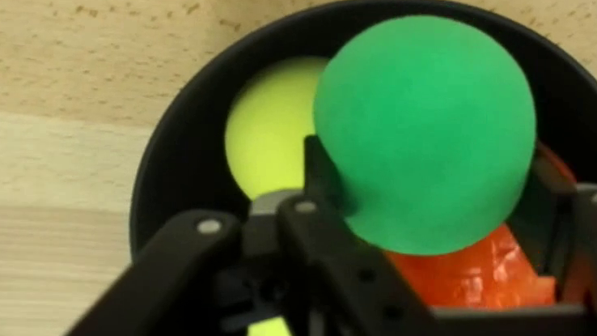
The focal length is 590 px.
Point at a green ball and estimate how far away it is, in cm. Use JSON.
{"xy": [422, 104], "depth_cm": 14.0}
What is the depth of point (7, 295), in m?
0.29
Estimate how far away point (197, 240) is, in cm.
11.1
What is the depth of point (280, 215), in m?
0.12
